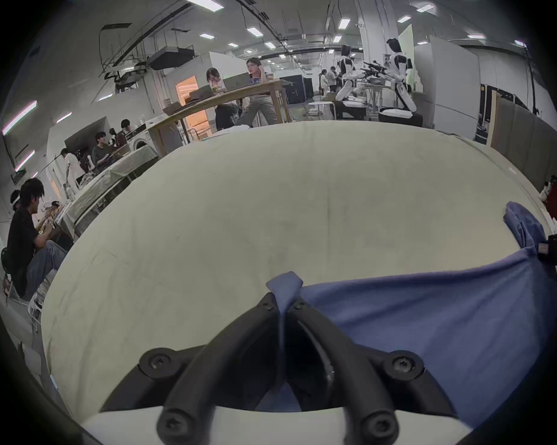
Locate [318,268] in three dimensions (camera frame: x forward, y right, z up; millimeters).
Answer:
(160, 39, -45)

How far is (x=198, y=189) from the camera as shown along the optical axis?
34.3 centimetres

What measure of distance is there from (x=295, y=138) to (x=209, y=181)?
12.11 inches

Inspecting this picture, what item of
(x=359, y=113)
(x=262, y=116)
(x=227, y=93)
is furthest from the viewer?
(x=359, y=113)

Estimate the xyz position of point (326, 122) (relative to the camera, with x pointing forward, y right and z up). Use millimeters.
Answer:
(627, 203, 423)

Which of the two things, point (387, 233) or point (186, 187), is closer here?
point (387, 233)

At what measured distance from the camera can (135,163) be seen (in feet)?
3.953

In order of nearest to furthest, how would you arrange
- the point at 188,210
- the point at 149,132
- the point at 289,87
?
1. the point at 188,210
2. the point at 149,132
3. the point at 289,87

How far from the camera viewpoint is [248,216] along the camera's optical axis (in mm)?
240

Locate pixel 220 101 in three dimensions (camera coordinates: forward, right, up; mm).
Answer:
(1289, -553, 1148)

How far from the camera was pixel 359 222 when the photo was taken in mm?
194

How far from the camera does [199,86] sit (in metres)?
4.711

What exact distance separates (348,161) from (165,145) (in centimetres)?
238.1

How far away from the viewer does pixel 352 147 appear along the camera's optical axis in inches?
14.82

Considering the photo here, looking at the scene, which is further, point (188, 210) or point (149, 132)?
point (149, 132)

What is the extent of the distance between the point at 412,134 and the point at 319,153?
0.440 metres

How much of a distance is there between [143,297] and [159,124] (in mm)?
2165

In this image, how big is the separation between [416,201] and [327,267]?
0.590 feet

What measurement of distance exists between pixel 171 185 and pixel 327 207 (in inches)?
16.08

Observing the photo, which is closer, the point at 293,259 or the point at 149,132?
the point at 293,259

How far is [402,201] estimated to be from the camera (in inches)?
8.08

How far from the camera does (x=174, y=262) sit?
197 mm

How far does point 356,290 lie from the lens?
118mm
